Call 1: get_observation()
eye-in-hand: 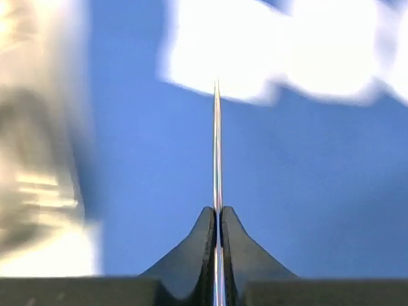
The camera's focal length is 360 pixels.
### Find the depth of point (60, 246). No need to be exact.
32 centimetres

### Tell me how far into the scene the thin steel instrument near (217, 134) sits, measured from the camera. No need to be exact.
28 centimetres

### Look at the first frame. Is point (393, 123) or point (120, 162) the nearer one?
point (393, 123)

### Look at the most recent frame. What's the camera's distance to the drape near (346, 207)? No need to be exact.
25 centimetres

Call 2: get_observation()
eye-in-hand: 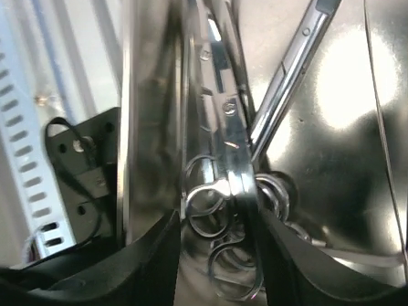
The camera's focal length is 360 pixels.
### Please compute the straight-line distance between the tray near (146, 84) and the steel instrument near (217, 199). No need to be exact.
6 centimetres

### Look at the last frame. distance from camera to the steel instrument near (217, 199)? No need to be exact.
17 centimetres

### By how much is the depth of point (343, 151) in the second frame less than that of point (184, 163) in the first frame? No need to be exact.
13 centimetres

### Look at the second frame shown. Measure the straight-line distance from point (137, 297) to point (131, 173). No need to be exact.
9 centimetres

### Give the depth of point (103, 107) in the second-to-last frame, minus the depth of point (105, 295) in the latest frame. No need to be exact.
25 centimetres

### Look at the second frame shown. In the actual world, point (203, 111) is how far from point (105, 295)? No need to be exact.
13 centimetres

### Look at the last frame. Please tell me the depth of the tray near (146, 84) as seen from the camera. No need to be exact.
17 centimetres

